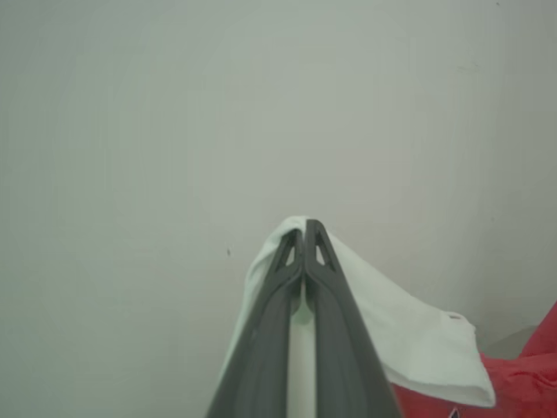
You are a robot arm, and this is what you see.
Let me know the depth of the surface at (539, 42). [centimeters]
53.4 centimeters

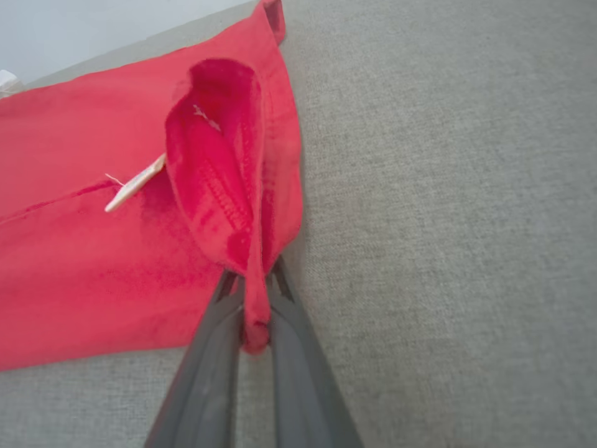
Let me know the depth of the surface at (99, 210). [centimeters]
15.6 centimeters

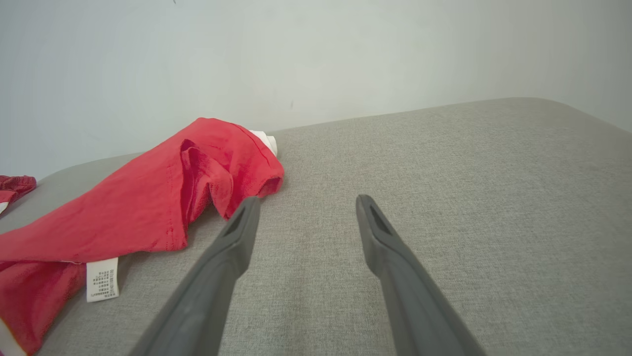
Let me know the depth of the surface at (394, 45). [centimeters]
49.9 centimeters

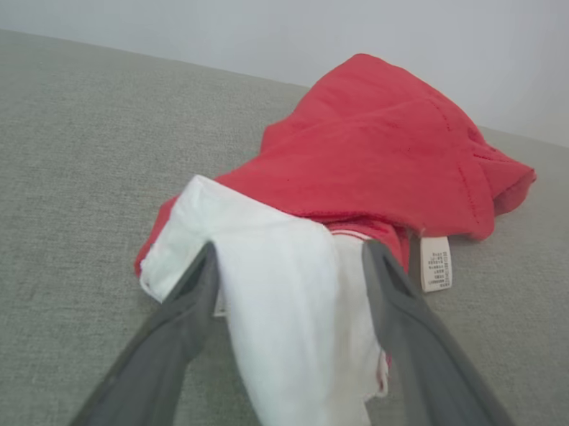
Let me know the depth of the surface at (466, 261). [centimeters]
23.0 centimeters

